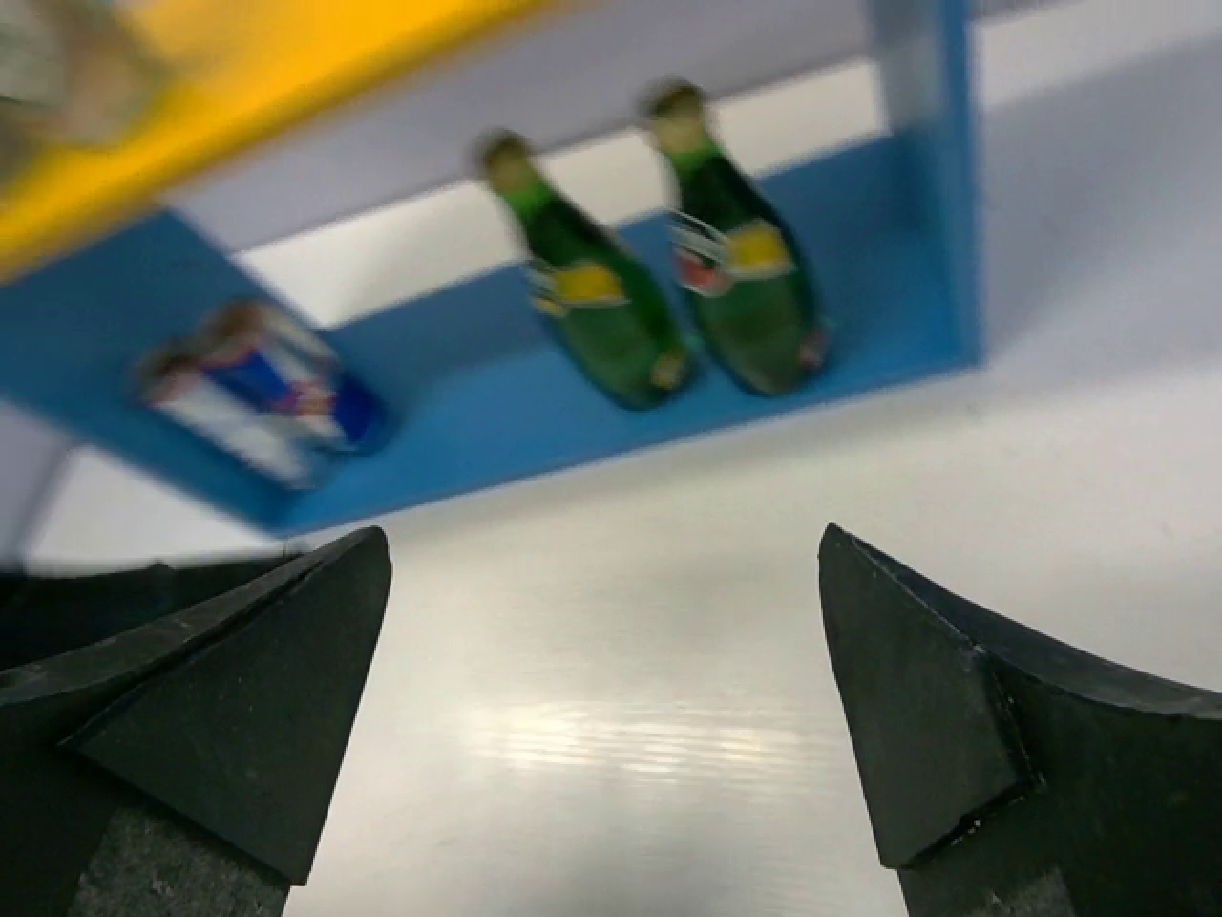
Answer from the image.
> whats closer to the camera the yellow board or the green bottle at (600, 304)
yellow board
> Can you tell whether the green bottle at (600, 304) is broader than 0.03 m?
Yes.
> need distance the green bottle at (600, 304) to the yellow board at (260, 65)
Use m.
0.183
